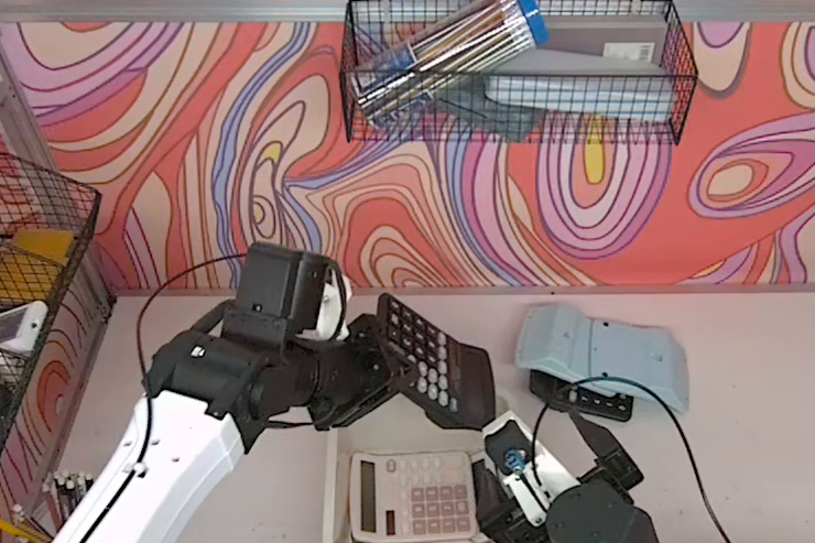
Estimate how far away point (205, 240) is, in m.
1.190
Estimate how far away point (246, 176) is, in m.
1.114
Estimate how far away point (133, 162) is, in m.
1.094
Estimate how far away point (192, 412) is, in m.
0.513
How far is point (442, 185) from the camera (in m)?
1.126
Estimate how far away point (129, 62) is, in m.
0.985
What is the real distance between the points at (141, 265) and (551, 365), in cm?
64.2
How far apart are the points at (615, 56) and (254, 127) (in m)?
0.468
